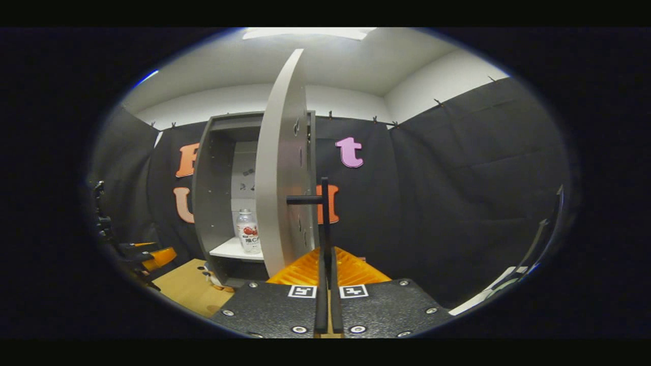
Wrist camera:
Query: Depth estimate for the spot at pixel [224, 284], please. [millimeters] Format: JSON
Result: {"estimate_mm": 399}
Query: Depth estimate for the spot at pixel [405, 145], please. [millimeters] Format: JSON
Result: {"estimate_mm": 1014}
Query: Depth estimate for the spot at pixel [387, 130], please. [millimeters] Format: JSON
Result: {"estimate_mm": 1122}
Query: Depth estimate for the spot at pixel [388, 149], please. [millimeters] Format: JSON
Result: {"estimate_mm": 1096}
